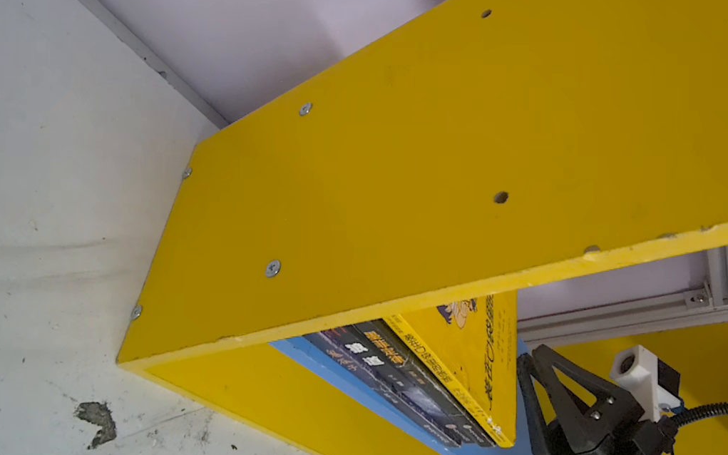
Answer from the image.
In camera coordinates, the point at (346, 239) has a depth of 248 mm.
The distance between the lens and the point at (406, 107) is 282 mm.
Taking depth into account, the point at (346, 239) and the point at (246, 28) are 269 mm apart.
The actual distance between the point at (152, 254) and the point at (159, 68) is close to 176 mm.
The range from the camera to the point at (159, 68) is 443 mm.
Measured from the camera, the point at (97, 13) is 393 mm away.
